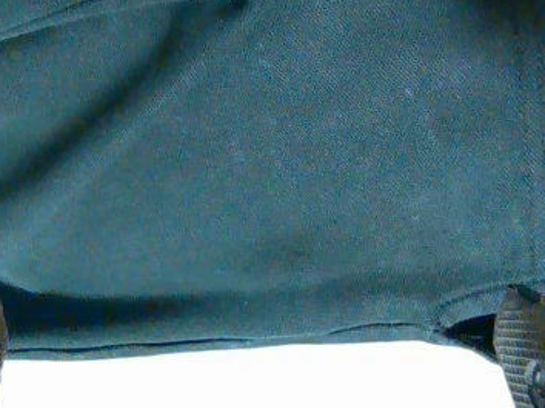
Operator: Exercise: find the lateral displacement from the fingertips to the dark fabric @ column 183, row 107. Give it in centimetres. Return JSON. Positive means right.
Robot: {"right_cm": -2.0}
